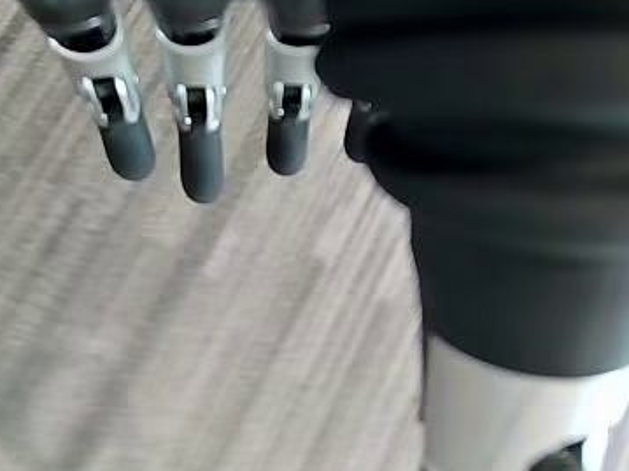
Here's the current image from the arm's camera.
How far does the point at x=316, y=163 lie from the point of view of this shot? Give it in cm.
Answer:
71.6 cm
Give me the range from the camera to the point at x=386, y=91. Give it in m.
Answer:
0.068 m
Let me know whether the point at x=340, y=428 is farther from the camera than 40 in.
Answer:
no
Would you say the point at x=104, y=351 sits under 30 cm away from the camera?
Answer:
no
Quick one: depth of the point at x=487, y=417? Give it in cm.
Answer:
7.9 cm
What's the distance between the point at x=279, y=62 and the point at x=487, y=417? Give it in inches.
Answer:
4.8 in
